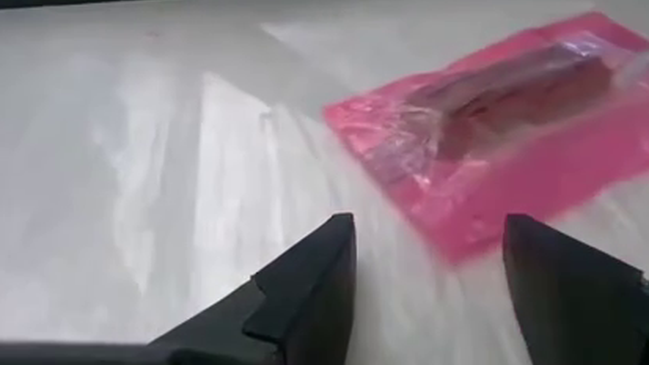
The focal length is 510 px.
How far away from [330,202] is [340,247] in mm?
44

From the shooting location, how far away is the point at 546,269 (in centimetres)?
8.3

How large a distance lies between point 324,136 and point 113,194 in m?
0.058

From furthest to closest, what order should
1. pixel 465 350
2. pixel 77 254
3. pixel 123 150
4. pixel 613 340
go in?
pixel 123 150
pixel 77 254
pixel 465 350
pixel 613 340

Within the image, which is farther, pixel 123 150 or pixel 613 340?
pixel 123 150

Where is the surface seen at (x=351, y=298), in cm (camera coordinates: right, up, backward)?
(0.5, -2.1, -9.5)

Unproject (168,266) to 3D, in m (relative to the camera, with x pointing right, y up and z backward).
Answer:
(-0.035, -0.019, -0.121)

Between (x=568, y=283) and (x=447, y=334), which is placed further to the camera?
(x=447, y=334)

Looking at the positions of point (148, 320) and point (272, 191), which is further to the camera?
point (272, 191)

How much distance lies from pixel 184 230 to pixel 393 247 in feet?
0.165

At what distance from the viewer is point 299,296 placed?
0.231ft

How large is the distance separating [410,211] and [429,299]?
0.025 metres

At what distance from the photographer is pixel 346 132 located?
15.0cm

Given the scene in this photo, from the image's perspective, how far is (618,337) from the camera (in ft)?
0.204

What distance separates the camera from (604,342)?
0.065 m

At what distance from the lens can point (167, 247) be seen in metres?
0.125

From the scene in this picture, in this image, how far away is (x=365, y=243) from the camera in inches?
4.83

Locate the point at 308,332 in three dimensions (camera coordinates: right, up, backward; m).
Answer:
(-0.002, -0.019, -0.068)

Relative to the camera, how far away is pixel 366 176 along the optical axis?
0.138 meters

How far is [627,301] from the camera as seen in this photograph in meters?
0.064

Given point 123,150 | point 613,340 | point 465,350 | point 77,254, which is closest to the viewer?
point 613,340
